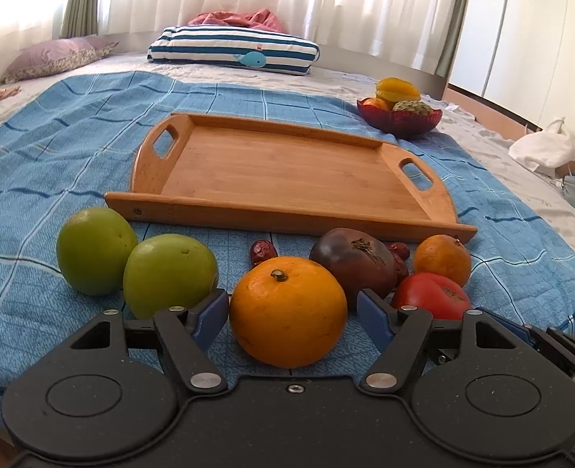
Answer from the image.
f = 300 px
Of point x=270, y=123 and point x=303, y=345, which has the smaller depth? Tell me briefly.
It's point x=303, y=345.
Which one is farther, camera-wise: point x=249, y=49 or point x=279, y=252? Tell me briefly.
The more distant is point x=249, y=49.
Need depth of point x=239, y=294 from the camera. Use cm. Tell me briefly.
Somewhere near 15 cm.
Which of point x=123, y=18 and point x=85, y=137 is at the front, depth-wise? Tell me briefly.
Looks like point x=85, y=137.
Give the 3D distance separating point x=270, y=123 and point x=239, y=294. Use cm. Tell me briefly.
Somewhere around 34 cm.
